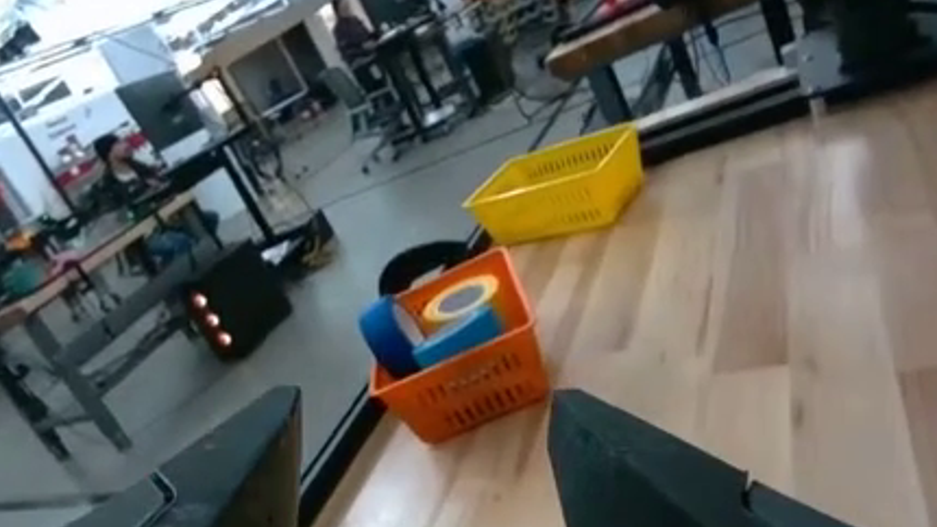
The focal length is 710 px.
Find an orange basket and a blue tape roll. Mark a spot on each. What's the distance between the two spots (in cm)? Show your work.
Orange basket: pixel (480, 386), depth ≈ 41.7 cm
Blue tape roll: pixel (473, 332), depth ≈ 43.8 cm
Difference in the image plane ≈ 3.2 cm
Depth difference = 43.8 - 41.7 = 2.1 cm
Total distance = √(difference in the image plane² + depth difference²) = √(3.2² + 2.1²) = 3.8 cm
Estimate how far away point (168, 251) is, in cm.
361.1
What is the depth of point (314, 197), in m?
4.111
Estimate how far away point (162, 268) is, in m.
3.559
